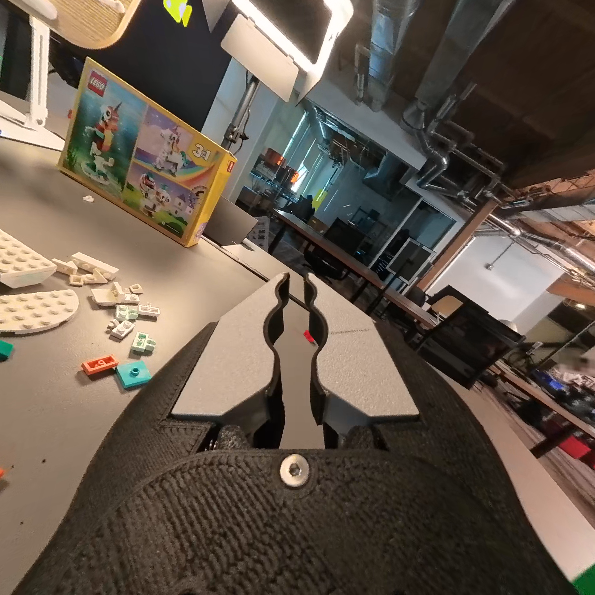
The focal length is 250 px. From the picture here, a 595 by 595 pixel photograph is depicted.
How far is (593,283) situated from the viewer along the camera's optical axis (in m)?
4.772

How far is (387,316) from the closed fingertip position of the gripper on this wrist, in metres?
4.822

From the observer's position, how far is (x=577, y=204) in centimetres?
295.7

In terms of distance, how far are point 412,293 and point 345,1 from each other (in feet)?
16.174

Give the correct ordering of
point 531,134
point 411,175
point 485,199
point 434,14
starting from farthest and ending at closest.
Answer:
point 411,175 > point 485,199 > point 531,134 > point 434,14

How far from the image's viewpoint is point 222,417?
64 millimetres

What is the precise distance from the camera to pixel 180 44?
4.808 feet

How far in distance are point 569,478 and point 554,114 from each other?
171.14 inches

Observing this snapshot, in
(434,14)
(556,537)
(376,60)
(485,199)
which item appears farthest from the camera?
(485,199)

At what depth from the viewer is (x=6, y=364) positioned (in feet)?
0.418

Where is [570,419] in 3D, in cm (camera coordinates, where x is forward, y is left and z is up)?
(213.9, -234.3, -104.5)

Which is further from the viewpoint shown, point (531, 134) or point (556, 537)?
point (531, 134)

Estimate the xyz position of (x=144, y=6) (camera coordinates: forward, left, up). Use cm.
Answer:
(122.4, 75.1, 142.6)

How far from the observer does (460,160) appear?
4392mm

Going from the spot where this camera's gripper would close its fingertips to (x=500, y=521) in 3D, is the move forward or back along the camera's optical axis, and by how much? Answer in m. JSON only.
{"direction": "back", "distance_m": 0.107}

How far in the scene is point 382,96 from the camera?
3733 millimetres

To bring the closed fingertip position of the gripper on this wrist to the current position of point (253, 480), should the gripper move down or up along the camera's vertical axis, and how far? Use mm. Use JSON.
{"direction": "down", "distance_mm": 49}

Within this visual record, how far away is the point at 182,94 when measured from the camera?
5.504 ft

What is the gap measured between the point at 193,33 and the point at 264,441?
7.282ft

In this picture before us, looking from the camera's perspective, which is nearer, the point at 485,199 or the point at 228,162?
the point at 228,162

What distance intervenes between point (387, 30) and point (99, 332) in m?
3.815

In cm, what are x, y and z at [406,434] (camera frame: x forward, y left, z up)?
(6.0, -2.6, -3.3)

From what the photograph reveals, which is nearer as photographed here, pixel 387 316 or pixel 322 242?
pixel 322 242

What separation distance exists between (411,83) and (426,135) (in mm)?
753

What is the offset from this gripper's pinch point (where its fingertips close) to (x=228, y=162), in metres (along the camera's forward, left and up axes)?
(0.187, 0.093, 0.171)

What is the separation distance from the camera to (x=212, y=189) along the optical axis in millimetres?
338

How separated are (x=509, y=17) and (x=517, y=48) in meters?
0.337
